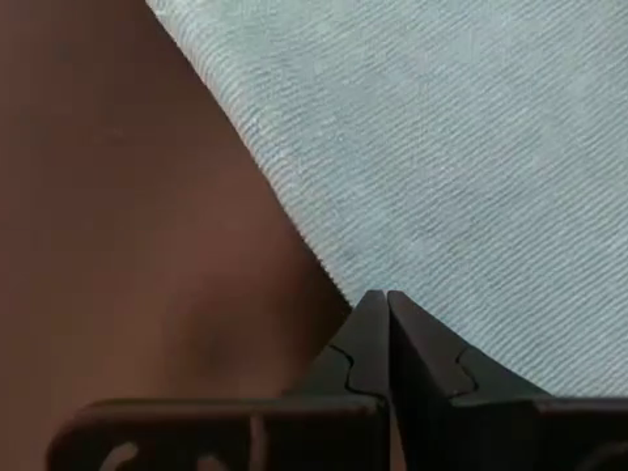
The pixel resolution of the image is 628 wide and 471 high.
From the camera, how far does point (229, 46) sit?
0.403 feet

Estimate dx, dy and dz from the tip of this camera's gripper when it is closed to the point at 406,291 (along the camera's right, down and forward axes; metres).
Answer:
(0.007, -0.004, 0.009)

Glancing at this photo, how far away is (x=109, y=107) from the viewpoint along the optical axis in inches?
5.24

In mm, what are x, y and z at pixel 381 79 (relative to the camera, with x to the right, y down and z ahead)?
(20, -46, 123)

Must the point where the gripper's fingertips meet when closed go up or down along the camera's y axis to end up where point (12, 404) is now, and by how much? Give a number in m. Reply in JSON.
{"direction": "down", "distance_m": 0.030}

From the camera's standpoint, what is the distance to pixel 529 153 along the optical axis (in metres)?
0.12

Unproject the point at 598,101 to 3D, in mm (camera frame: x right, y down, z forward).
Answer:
(85, -40, 120)

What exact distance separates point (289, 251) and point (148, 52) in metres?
0.07

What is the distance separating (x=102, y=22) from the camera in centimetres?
13.4

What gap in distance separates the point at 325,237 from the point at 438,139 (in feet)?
0.14

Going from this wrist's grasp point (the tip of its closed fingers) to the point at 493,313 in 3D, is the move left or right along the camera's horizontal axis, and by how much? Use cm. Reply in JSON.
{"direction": "right", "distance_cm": 3.2}

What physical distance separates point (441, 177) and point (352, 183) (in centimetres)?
2.6

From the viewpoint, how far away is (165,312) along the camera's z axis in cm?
12.9

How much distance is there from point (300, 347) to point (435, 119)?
7.8 cm

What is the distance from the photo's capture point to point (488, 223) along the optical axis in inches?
4.67

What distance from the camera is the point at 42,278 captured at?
132mm

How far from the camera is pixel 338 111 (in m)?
0.12

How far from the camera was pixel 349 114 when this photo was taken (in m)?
0.12

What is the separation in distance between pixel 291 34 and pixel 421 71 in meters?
0.04

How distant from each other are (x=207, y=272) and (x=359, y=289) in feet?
0.15

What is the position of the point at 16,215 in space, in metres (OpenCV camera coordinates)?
(-0.089, -0.006, 0.134)

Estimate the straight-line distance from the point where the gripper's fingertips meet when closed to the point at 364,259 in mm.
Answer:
17
